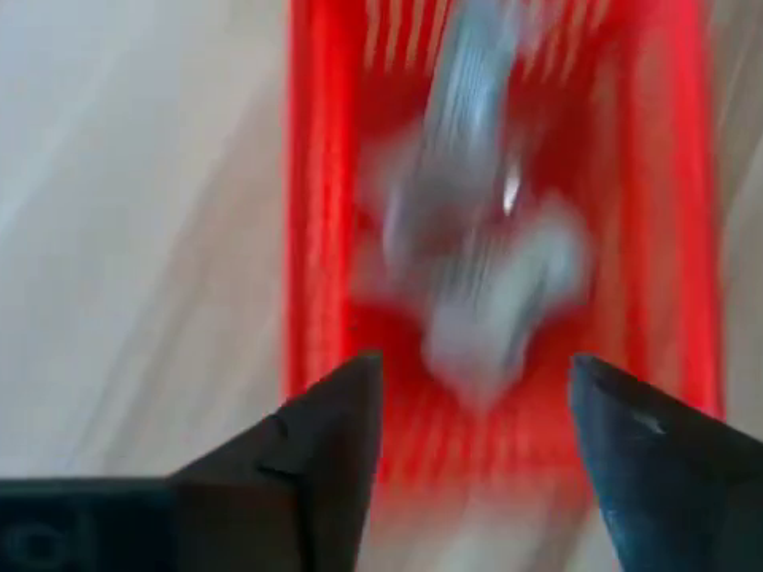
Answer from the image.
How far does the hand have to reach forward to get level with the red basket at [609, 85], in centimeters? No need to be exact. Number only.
10
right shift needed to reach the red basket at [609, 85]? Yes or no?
yes
